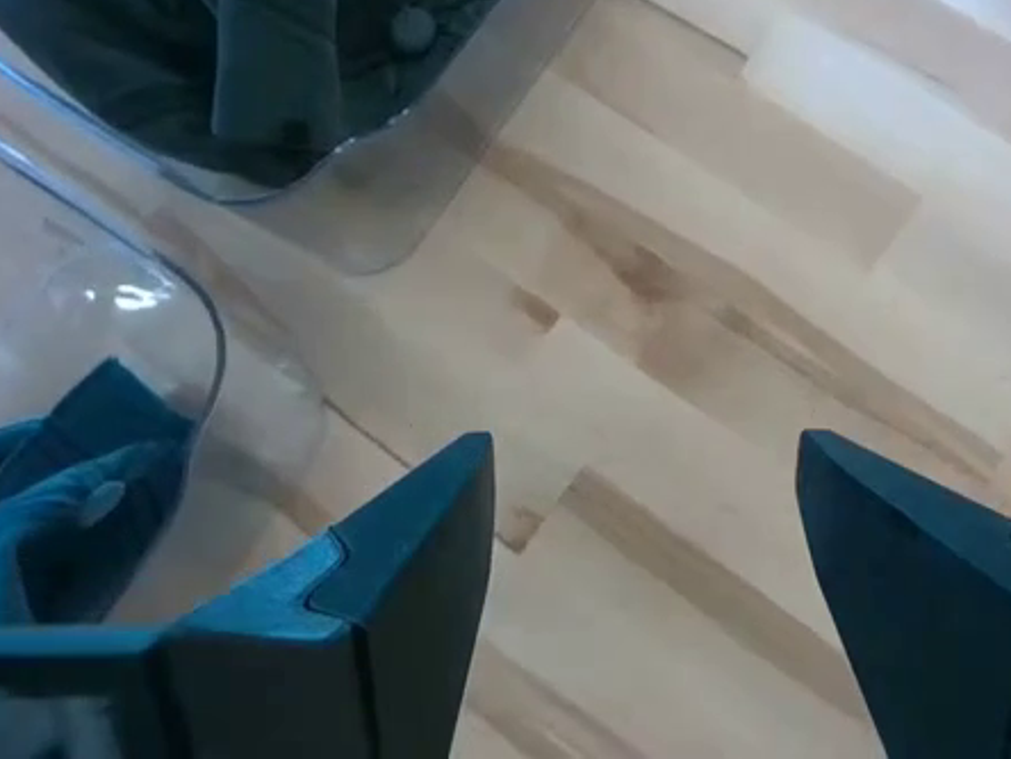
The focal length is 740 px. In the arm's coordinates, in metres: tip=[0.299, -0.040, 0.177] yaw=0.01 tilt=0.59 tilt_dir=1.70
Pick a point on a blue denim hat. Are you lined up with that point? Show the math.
Blue denim hat: at (19, 518)
Where the gripper would land: (658, 504)
Offset right in the picture ~ -0.174 m
Offset up in the picture ~ -0.006 m
Picture right, in the arm's axes = (cos(yaw), sin(yaw)) = (cos(0.01), sin(0.01)) = (1.000, 0.010)
Picture up, in the arm's axes = (-sin(yaw), cos(yaw)) = (-0.010, 1.000)
Move = offset right * picture right + offset up * picture up = -0.174 * (1.000, 0.010) + (-0.006) * (-0.010, 1.000) = (-0.174, -0.008) m
Goal = tip + move = (0.299, -0.040) + (-0.174, -0.008) = (0.125, -0.048) m
Distance to move = sqrt((-0.174)**2 + (-0.008)**2) = 0.174 m
Lined up (within 0.02 m)? 0.174 >= 0.02, so no
